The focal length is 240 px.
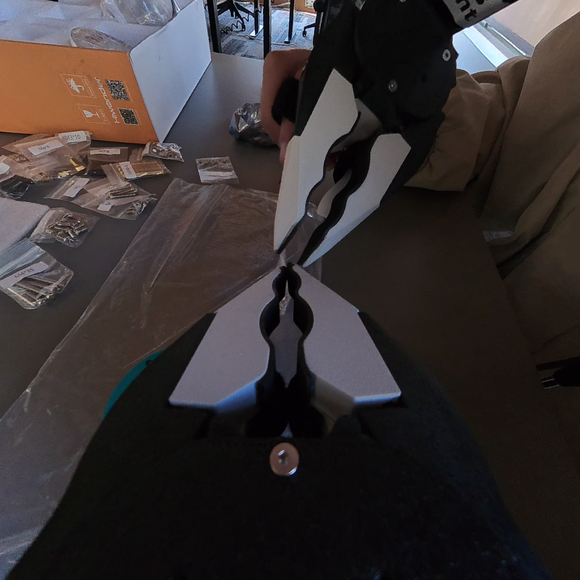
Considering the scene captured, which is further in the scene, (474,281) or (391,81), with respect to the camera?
(474,281)

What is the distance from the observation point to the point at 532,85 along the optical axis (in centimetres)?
24.1

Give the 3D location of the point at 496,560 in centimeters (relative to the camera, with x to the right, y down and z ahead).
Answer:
(3.2, 4.2, 3.8)

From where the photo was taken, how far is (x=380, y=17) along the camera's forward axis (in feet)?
0.427

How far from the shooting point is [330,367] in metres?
0.074

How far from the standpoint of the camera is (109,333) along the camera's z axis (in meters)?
0.175

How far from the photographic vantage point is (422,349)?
0.190 meters

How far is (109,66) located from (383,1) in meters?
0.261

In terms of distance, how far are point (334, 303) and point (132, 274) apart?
182mm

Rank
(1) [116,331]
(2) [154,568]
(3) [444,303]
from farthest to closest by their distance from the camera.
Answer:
(3) [444,303] > (1) [116,331] > (2) [154,568]

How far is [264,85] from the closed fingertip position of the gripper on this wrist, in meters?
0.132

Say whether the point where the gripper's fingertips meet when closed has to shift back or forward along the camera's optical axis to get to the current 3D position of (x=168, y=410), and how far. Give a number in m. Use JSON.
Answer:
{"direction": "back", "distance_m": 0.090}

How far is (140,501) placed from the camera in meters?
0.044

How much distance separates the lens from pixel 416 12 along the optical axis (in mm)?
135

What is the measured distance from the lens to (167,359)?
7.6 cm

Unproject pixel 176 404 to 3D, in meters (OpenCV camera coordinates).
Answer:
(-0.030, 0.030, 0.064)

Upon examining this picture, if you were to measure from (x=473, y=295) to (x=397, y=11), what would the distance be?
0.693 feet

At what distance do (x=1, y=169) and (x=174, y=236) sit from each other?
0.189 meters

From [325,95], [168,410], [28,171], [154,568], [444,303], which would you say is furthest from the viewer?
[28,171]

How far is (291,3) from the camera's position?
290.4cm

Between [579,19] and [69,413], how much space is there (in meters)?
0.498

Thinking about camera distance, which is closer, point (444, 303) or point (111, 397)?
point (111, 397)

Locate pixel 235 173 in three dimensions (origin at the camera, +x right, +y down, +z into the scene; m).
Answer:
(-0.065, -0.138, 0.289)

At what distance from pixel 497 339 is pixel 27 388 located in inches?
13.33

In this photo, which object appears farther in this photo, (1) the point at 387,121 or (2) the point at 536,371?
(2) the point at 536,371

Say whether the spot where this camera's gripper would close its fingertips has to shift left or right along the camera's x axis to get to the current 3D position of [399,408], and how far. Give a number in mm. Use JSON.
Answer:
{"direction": "right", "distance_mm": 29}

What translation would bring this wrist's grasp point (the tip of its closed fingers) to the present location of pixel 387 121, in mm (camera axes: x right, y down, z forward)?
(61, -91, -1)
